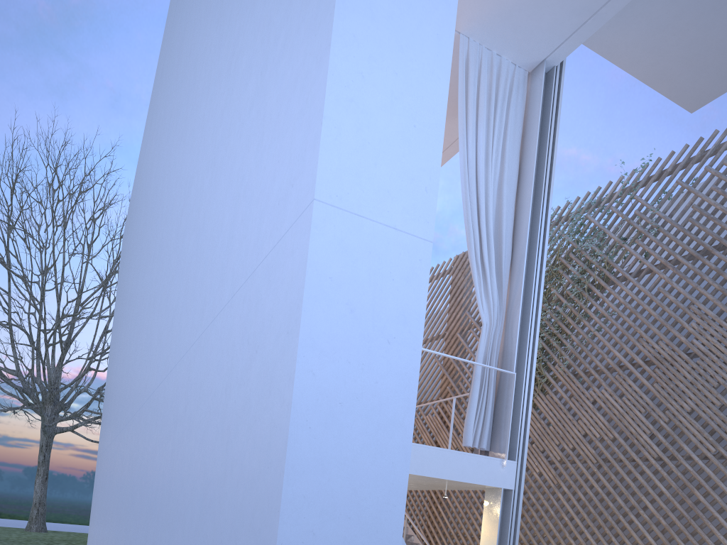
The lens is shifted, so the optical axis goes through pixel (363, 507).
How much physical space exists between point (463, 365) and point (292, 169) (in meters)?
5.75

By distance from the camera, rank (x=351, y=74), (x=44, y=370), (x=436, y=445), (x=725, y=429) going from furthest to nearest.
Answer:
(x=44, y=370), (x=436, y=445), (x=725, y=429), (x=351, y=74)

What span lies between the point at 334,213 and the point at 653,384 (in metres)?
4.49

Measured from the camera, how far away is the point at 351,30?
803 mm

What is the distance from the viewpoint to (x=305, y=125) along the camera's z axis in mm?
856

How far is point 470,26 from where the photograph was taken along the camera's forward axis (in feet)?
10.6

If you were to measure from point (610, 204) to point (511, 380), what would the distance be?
2.92 meters

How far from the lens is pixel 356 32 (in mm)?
807

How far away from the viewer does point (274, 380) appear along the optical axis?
86cm

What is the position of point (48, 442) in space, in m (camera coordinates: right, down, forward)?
(-6.78, -1.40, 12.59)

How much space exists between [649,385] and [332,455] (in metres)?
4.48

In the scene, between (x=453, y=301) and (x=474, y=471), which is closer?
(x=474, y=471)

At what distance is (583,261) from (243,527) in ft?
17.6

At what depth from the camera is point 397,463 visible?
2.80 feet

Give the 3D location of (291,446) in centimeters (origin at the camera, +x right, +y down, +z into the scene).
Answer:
(-10, -8, 78)

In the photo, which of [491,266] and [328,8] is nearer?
[328,8]

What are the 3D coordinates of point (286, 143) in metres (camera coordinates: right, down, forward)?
(-0.12, -0.58, 0.94)

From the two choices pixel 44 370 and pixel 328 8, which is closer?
pixel 328 8

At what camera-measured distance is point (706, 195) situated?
440 cm

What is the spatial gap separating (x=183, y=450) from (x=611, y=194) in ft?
17.0

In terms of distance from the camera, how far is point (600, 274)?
5.03m

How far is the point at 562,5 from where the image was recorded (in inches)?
119

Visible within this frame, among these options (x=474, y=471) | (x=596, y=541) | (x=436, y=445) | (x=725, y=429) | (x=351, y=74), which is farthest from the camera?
(x=436, y=445)
